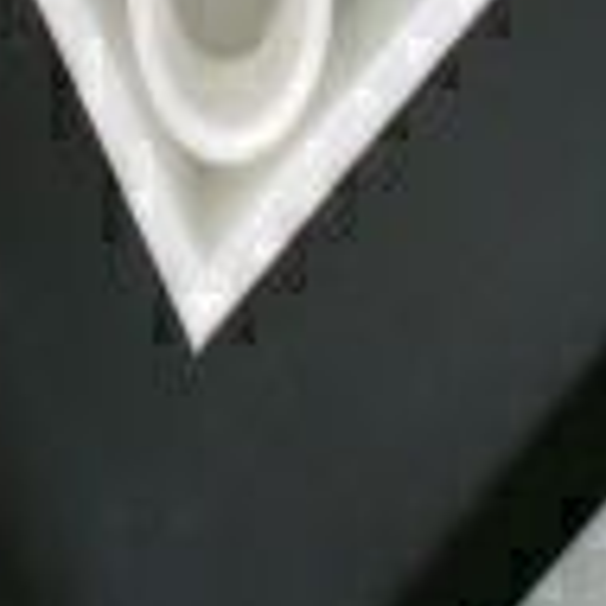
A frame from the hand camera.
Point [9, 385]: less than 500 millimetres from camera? Yes.
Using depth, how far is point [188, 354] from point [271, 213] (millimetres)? Best guess: 40 millimetres.
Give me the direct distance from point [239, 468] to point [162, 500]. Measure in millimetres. Around 16 millimetres, point to point.
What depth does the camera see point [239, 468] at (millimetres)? Close to 204 millimetres.
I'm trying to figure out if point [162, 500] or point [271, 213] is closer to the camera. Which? Point [271, 213].
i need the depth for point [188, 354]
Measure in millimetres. Depth: 197 millimetres.
